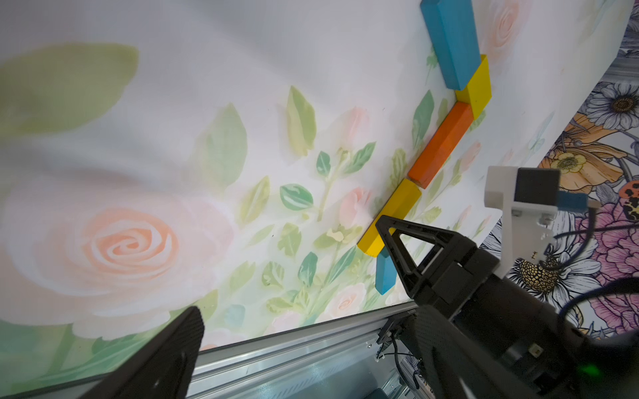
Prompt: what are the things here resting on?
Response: a white rose-print surface

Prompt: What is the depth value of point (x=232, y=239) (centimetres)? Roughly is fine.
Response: roughly 16 cm

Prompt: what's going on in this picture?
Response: a black robot gripper is reaching over a row of colourful blocks on a surface with a floral print.

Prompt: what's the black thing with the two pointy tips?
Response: it's a robot gripper.

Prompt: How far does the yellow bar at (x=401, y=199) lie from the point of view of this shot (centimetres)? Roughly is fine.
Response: roughly 24 cm

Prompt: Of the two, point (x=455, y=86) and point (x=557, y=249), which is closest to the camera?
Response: point (x=455, y=86)

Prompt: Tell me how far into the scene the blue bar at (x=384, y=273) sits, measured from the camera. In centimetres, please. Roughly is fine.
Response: roughly 30 cm

